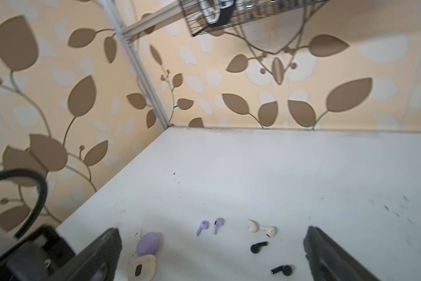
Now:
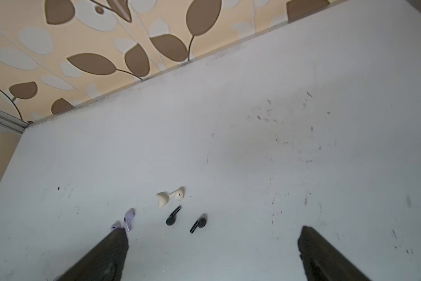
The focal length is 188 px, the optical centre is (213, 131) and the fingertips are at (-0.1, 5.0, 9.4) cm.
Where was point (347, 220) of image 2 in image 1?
out of view
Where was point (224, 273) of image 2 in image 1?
out of view
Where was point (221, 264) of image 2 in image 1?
out of view
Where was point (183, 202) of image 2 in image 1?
[271, 240]
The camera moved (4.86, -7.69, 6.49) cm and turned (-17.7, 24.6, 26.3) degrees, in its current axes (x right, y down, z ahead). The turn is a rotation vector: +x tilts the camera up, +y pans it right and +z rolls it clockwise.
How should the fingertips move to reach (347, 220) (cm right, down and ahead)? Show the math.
In image 1: out of view, so can't triangulate
Depth by eye ≈ 24.8 cm
Right of the camera ≈ 17.7 cm
Down from the camera ≈ 11.0 cm
From the fingertips = (right, down, depth) − fingertips = (17.7, 11.0, 24.8) − (-0.1, 5.0, 9.4) = (17.8, 6.0, 15.4) cm
Between the fingers? no
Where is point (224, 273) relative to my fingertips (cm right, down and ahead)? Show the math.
In image 1: out of view, so can't triangulate
Depth by eye ≈ 26.9 cm
Right of the camera ≈ 1.6 cm
Down from the camera ≈ 19.1 cm
From the fingertips = (right, down, depth) − fingertips = (1.6, 19.1, 26.9) − (-0.1, 5.0, 9.4) = (1.7, 14.1, 17.5) cm
Between the fingers? no
